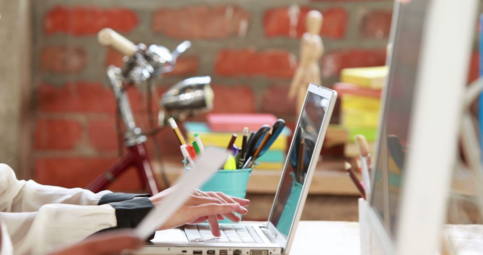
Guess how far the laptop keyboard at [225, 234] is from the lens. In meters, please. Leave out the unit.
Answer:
1.477
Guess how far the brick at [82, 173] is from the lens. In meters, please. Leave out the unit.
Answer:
2.288
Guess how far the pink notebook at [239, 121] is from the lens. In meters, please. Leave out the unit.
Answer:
2.117
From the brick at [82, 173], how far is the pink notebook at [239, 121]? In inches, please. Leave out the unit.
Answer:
17.2
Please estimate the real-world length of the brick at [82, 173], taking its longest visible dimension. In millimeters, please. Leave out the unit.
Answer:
252
